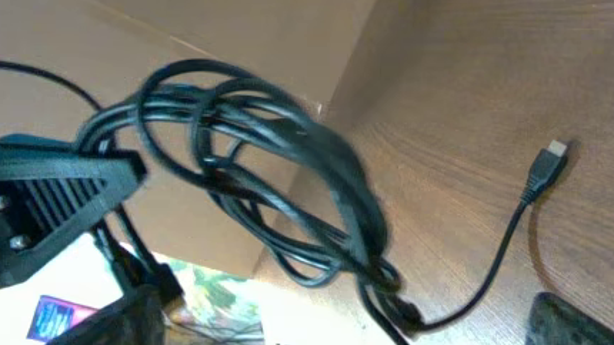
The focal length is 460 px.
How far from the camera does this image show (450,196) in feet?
1.469

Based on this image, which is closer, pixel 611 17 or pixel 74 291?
pixel 611 17

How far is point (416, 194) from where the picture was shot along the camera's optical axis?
0.511 m

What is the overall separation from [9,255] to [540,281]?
0.315 metres

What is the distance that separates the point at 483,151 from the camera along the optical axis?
0.425 m

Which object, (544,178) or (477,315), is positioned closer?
(544,178)

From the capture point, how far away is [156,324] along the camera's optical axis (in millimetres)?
96

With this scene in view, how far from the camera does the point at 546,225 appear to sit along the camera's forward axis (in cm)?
32.4

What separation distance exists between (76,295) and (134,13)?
2.011m

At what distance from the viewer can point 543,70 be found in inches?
15.09

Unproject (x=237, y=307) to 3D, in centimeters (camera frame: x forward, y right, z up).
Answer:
(268.1, -37.9, -75.3)

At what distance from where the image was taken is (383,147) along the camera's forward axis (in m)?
0.639

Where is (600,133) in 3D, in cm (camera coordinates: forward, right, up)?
(30.5, 20.6, 2.7)

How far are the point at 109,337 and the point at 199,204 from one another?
3.013 ft

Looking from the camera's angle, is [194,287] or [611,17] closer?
[611,17]

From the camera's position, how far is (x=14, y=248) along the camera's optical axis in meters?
0.230

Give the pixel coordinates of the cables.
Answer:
[270,166]

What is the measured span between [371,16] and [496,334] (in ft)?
2.408
